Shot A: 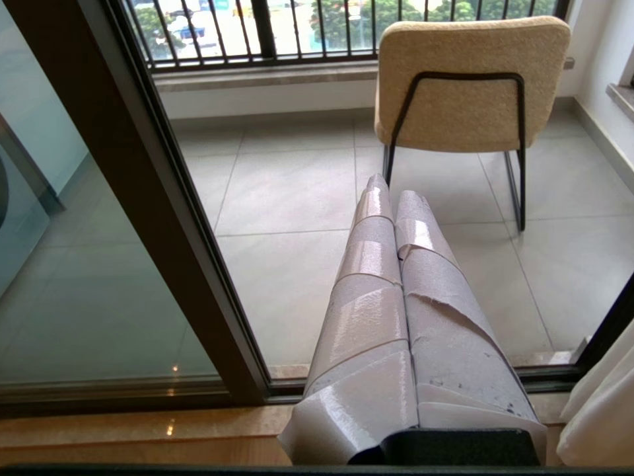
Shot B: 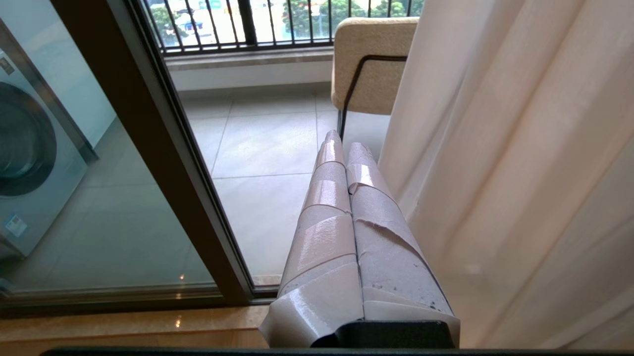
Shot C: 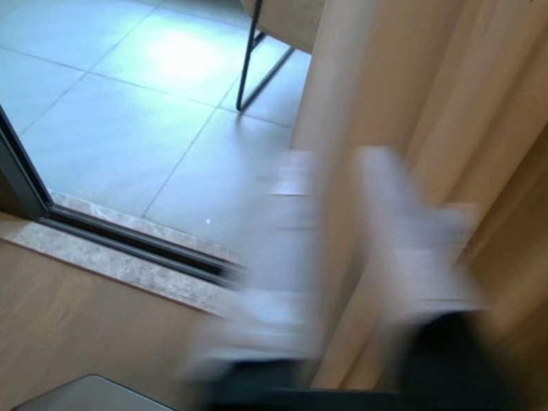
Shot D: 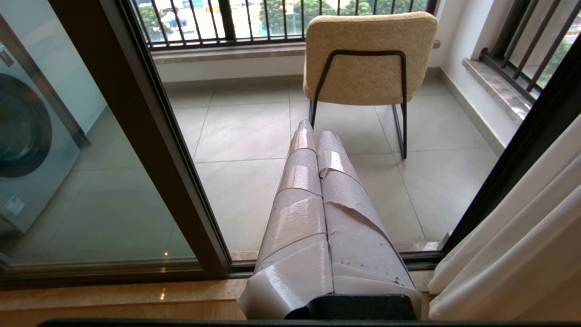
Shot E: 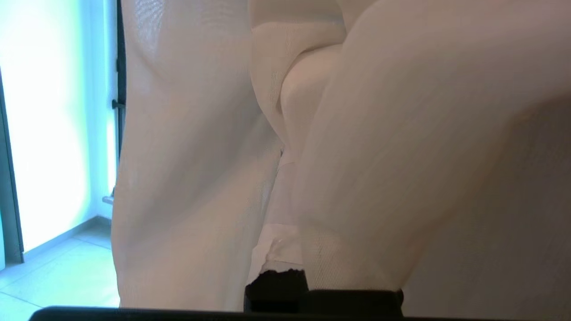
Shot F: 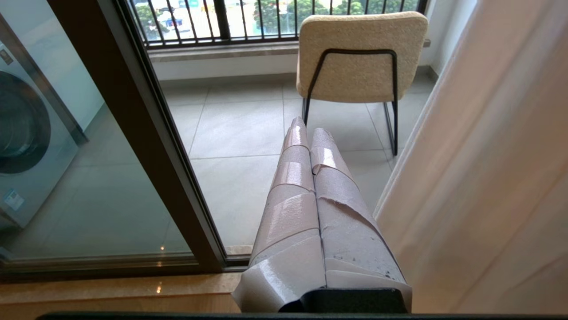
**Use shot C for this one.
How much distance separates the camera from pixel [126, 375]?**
Pixel [126, 375] sits about 116 cm away.

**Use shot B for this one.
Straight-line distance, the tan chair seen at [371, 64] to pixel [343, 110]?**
roughly 28 cm

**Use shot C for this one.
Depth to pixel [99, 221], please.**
141 cm, roughly.

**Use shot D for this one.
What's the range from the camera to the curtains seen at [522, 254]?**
That's 66 cm.

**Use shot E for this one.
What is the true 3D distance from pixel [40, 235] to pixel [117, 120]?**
I get 99 cm.

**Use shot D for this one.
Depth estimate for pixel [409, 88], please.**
About 140 cm.

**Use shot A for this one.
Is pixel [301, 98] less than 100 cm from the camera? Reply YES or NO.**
NO

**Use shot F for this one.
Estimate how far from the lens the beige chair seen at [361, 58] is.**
128 cm or so.

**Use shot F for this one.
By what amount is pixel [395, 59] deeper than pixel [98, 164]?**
That's about 53 cm.

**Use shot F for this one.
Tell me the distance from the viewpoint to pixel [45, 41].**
51 cm or so.

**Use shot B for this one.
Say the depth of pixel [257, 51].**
I'd say 217 cm.

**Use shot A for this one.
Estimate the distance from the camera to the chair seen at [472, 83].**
Estimated at 124 cm.

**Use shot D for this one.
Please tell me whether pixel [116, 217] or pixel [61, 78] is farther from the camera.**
The more distant is pixel [116, 217].

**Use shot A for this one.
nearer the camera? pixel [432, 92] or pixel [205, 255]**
pixel [205, 255]

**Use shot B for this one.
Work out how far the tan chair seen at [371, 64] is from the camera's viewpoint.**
About 129 cm from the camera.

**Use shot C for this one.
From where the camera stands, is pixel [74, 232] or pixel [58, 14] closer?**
Pixel [74, 232], it seems.

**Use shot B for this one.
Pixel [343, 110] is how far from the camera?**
Roughly 151 cm from the viewpoint.

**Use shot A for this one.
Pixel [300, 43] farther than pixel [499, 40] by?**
Something like 104 cm.

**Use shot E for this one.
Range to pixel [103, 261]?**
Approximately 205 cm.

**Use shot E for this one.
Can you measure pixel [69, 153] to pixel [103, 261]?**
My estimate is 84 cm.

